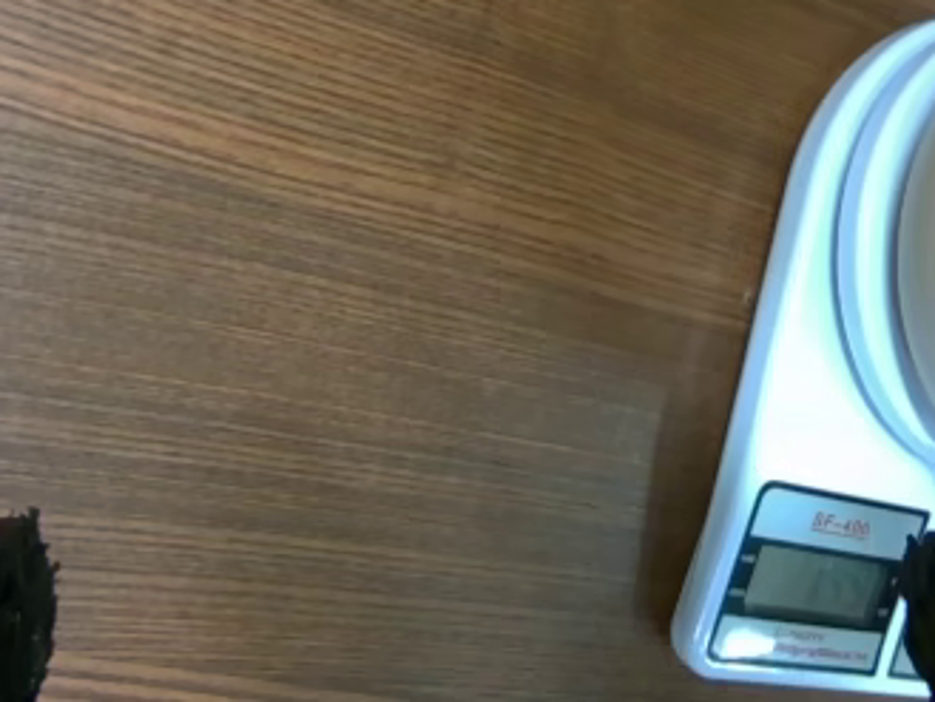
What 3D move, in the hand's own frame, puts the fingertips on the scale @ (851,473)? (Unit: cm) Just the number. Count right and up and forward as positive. 10.3, -10.6, 14.4
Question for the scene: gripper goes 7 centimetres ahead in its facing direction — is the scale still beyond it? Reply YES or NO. YES
